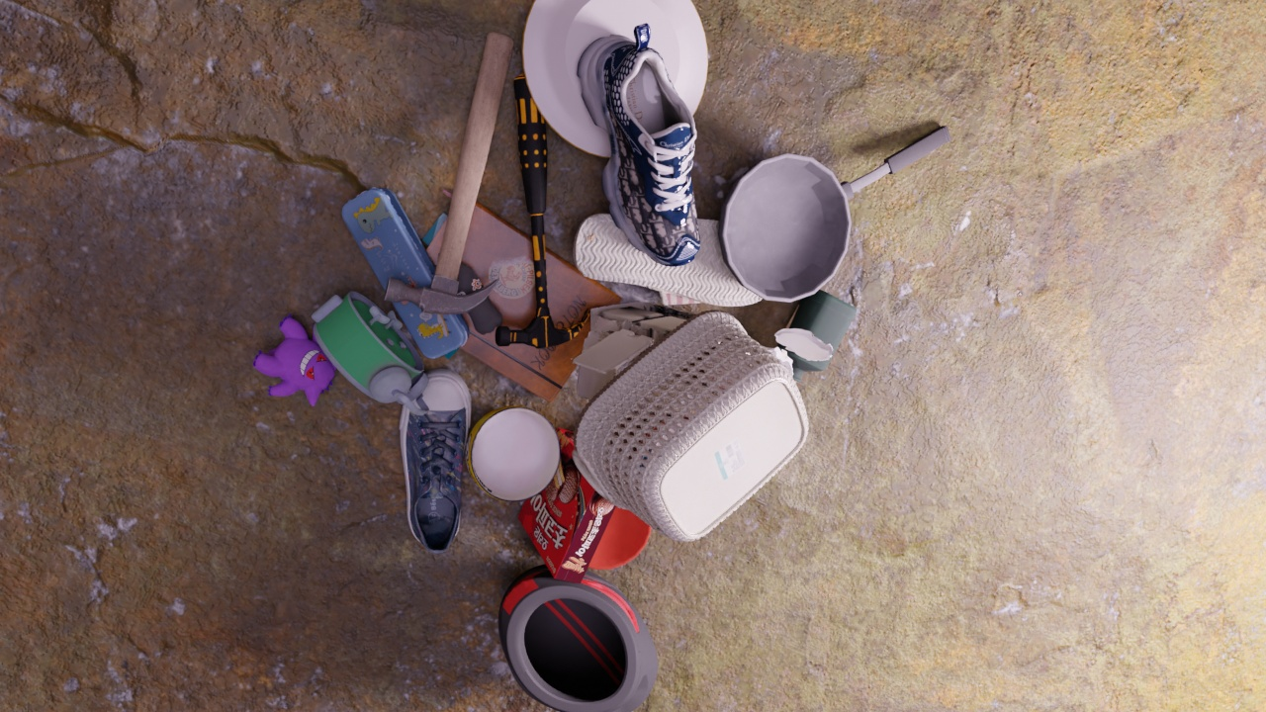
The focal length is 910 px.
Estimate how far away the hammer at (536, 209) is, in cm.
107.5
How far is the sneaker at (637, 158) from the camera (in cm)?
100.1
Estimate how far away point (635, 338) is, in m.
1.023
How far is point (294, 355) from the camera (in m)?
1.041
